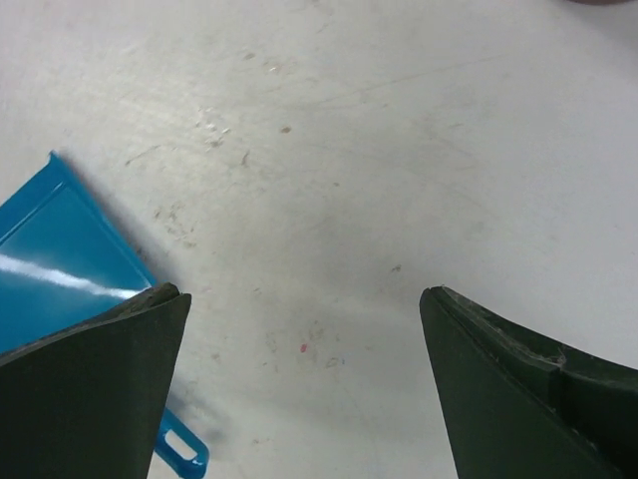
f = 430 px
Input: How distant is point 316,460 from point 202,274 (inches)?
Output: roughly 5.5 in
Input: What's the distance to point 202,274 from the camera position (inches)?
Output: roughly 10.0 in
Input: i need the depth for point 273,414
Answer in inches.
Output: roughly 10.6 in
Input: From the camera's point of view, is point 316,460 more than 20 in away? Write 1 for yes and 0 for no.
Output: 0
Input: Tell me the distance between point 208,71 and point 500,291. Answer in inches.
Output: roughly 8.8 in
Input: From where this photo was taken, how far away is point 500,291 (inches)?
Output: roughly 11.0 in
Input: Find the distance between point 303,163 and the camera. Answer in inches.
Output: roughly 10.0 in
